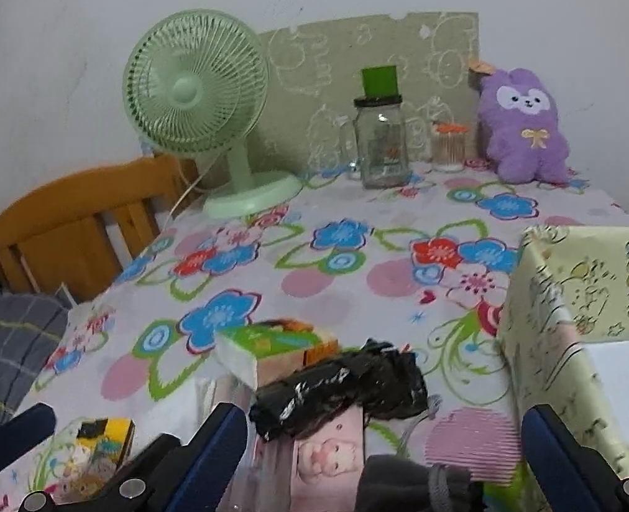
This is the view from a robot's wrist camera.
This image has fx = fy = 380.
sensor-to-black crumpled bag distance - 19.5 cm
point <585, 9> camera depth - 46.0 cm
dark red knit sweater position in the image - not in frame
